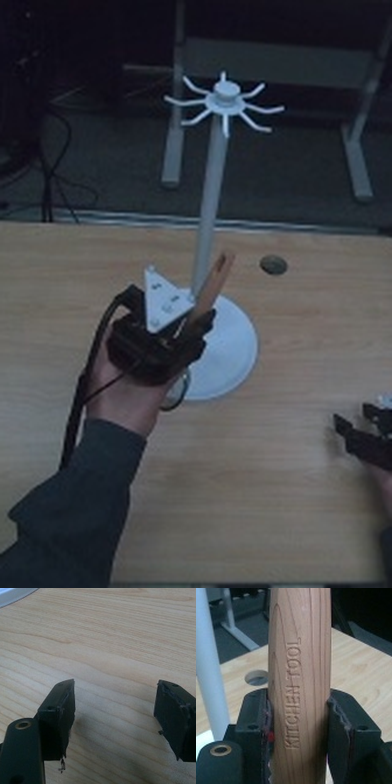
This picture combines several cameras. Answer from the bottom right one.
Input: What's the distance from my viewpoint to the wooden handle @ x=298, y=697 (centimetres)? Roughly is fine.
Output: 9cm
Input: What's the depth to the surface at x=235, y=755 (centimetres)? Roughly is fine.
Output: 7cm
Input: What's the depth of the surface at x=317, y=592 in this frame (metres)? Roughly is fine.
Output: 0.09m
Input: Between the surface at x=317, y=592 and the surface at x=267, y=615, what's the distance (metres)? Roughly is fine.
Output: 1.93m
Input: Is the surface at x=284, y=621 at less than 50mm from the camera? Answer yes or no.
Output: no
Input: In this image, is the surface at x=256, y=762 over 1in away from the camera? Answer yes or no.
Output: yes
